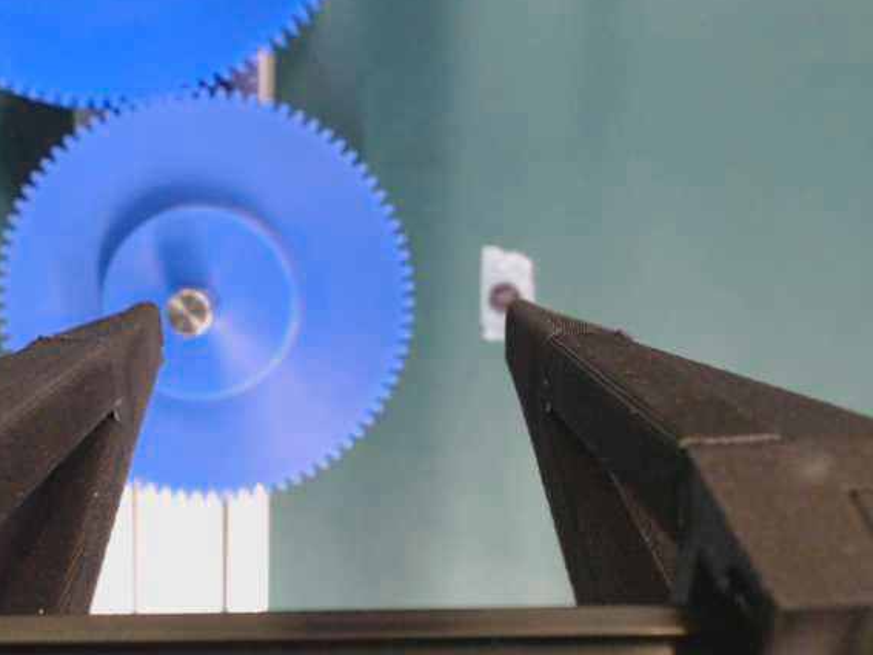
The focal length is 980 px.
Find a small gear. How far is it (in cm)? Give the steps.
Position in the image: (205, 293)
Edges: (68, 139), (359, 434)
Span in pixels = √((359 - 68)² + (434 - 139)²) = 414 px
Actual span ≈ 11.5 cm
Depth = focal length · actual span / span in pixels = 980 · 11.5 / 414 = 27.2 cm
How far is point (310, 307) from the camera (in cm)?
27.0
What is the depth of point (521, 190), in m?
0.323
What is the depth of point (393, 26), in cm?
31.7
